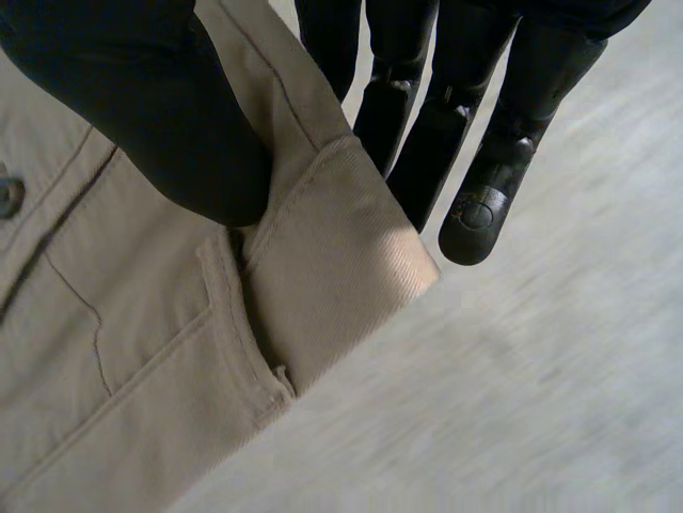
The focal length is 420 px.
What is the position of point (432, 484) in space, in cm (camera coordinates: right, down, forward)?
(9.1, 22.1, 39.9)

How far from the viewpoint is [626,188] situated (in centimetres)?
40.9

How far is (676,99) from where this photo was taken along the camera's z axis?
412mm

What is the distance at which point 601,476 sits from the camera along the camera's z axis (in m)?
0.395

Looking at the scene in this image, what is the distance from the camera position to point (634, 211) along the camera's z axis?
1.335 feet

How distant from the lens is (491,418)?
15.81 inches

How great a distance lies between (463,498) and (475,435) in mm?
60

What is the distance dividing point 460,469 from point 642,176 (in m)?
0.336

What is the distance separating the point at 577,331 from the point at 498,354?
0.260ft

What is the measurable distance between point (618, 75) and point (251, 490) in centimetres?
54.7

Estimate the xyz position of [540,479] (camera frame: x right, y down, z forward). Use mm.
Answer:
(193, 215, 396)

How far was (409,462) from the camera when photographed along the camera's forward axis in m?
0.402

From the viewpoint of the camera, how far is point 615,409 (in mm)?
398

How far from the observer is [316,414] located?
408 mm

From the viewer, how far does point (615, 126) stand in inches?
16.28

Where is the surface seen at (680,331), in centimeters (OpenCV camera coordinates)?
(32.7, 7.5, 39.8)

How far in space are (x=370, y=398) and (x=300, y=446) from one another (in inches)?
3.26

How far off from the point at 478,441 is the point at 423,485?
0.222 ft
